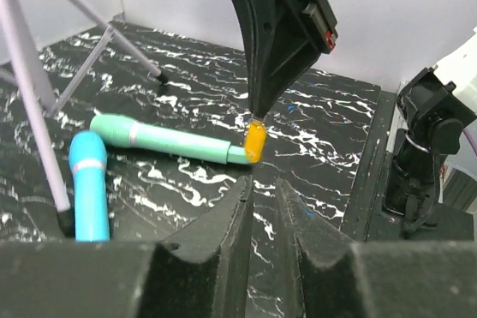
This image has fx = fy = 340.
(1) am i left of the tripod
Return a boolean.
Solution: false
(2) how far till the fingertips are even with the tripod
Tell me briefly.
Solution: Roughly 7.8 inches ahead of the tips.
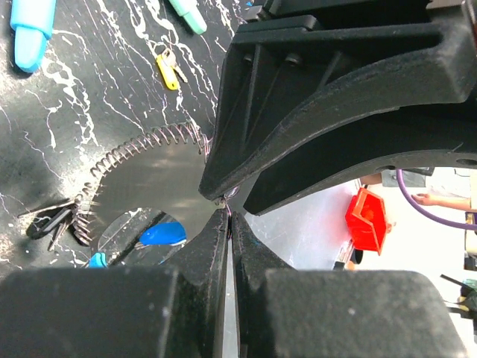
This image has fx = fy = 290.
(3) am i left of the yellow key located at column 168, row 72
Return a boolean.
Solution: false
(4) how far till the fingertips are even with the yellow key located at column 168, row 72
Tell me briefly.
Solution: Roughly 11.5 inches ahead of the tips.
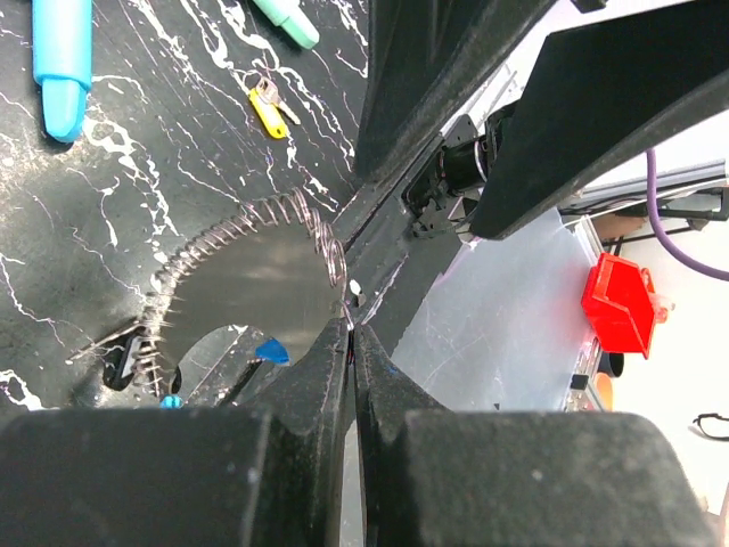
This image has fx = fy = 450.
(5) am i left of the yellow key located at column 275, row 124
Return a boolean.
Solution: false
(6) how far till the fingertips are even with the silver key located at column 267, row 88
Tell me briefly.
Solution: Roughly 12.4 inches ahead of the tips.
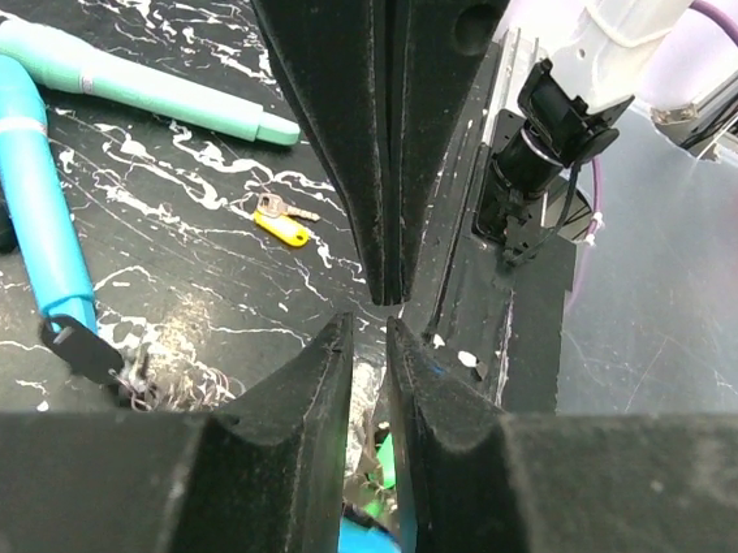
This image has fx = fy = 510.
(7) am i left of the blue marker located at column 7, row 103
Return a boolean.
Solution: false
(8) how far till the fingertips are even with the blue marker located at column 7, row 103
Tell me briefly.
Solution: Roughly 8.9 inches ahead of the tips.
